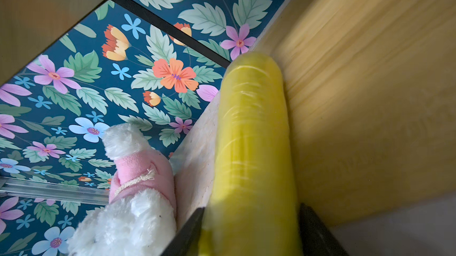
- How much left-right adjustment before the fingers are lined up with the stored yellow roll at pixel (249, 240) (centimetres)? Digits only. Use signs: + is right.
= -0.4
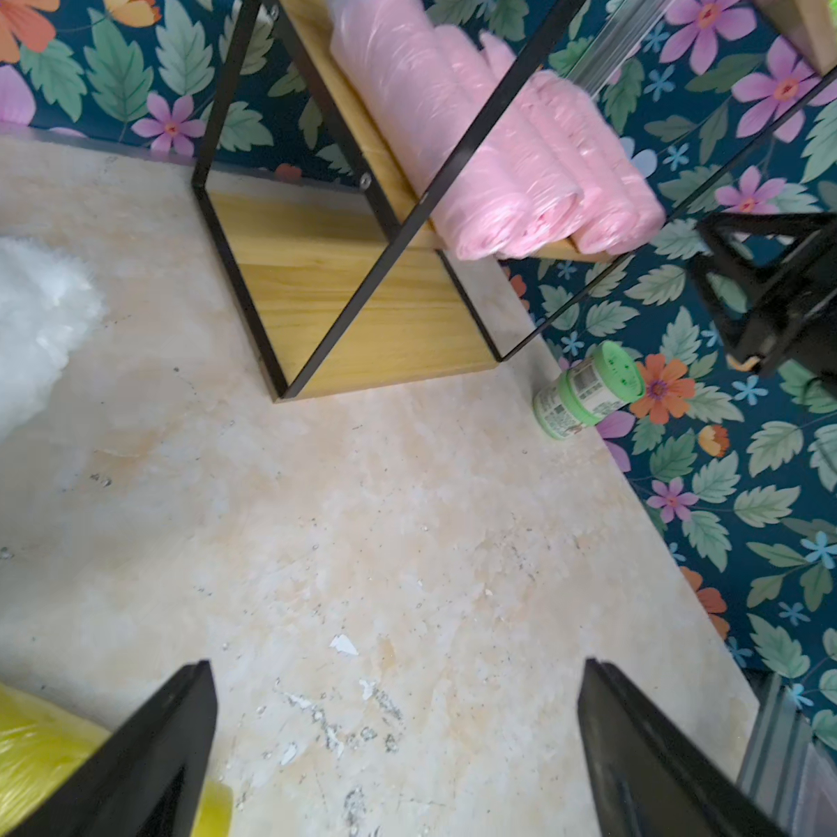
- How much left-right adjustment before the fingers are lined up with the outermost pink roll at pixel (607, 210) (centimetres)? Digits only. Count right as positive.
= +14.9
